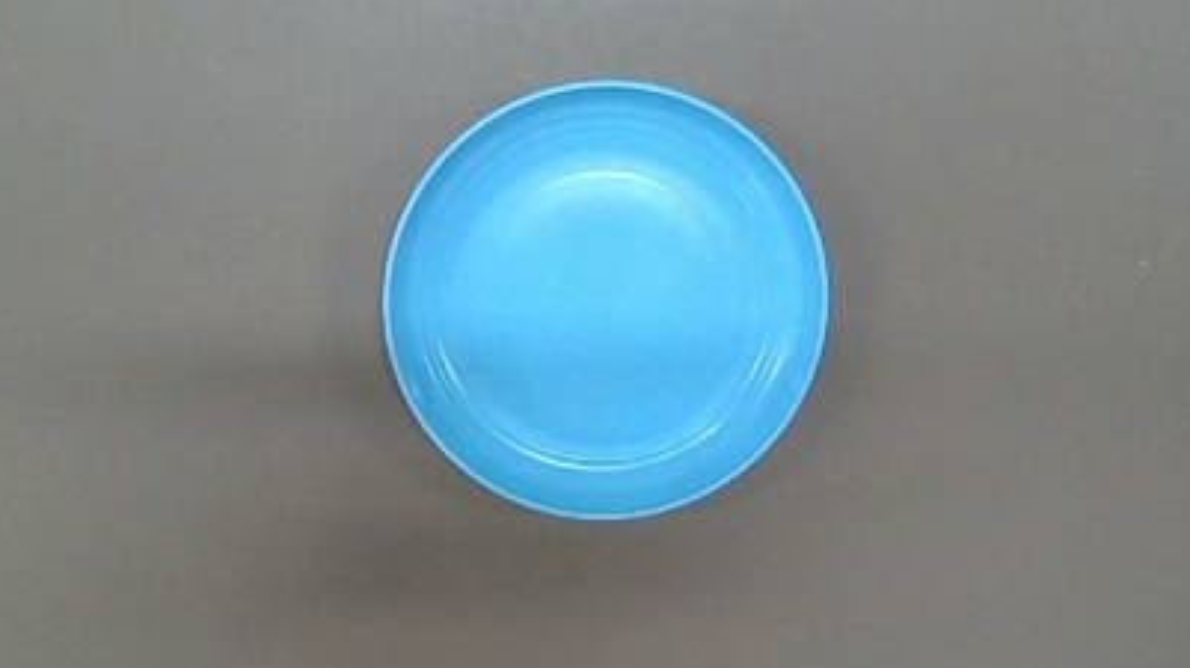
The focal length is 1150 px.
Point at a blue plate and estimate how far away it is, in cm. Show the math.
Pixel: (609, 283)
Opposite edges: (450, 456), (760, 145)
Apparent size = sqrt((760 - 450)^2 + (456 - 145)^2) = 439 px
Real size: about 19.7 cm
Depth = focal length * real size / apparent size = 1150 * 19.7 / 439 = 51.6 cm
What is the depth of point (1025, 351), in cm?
54.9
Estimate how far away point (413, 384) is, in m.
0.520
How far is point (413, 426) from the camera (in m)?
0.547
